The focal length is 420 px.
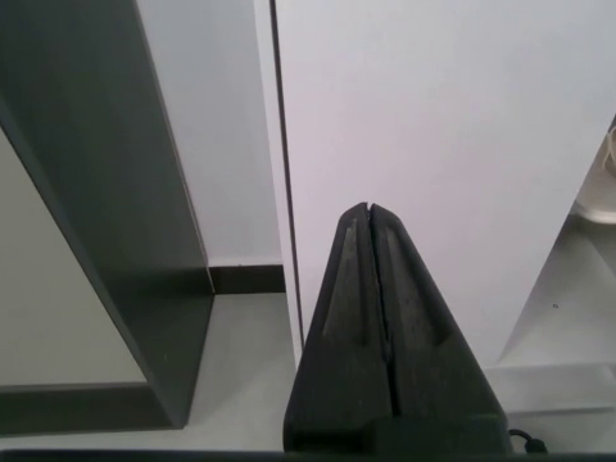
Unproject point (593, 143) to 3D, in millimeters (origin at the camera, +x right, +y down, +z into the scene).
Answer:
(226, -70, 317)

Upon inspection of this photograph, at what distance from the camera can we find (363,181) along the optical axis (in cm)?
34.2

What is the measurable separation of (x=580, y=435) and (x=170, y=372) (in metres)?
0.616

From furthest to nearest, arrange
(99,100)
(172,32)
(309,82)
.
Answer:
(172,32) > (99,100) > (309,82)

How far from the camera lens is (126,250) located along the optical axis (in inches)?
18.85

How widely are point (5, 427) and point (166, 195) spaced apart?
0.423 m

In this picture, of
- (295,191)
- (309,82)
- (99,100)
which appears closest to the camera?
(309,82)

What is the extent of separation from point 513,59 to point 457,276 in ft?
0.707

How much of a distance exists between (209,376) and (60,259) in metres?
0.383

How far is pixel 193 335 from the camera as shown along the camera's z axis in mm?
698

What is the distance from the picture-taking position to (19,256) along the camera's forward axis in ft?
1.302

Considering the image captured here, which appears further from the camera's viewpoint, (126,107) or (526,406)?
(526,406)

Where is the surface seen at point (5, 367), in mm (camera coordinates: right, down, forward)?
(-360, 163, 519)

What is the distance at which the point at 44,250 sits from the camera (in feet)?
1.288

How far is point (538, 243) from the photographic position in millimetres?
387

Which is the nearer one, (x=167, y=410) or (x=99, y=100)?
(x=99, y=100)

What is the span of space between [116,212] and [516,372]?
60.7 cm

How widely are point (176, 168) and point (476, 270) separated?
1.494 ft

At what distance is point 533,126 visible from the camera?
30.9 cm

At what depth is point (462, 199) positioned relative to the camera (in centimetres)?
35.4

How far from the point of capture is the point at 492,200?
355 mm

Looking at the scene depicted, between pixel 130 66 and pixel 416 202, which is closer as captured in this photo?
pixel 416 202

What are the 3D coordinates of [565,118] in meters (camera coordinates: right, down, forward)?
(0.194, -0.085, 0.304)
